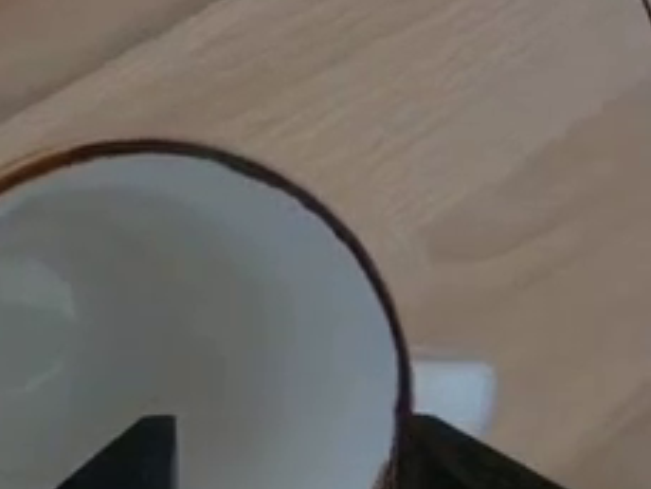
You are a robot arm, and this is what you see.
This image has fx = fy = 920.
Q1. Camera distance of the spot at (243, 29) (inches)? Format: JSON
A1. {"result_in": 10.9}

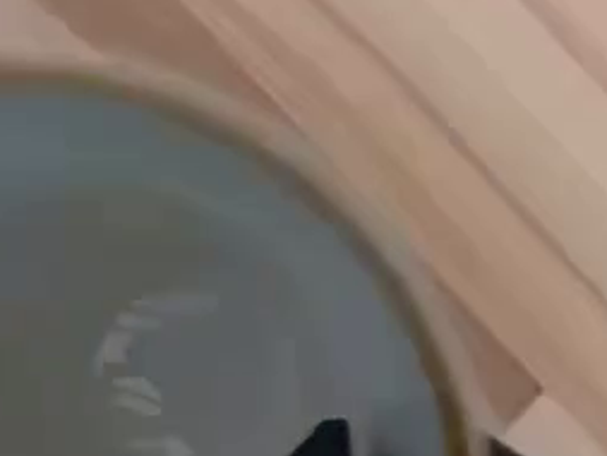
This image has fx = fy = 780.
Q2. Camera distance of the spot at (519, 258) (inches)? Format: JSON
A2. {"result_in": 7.8}

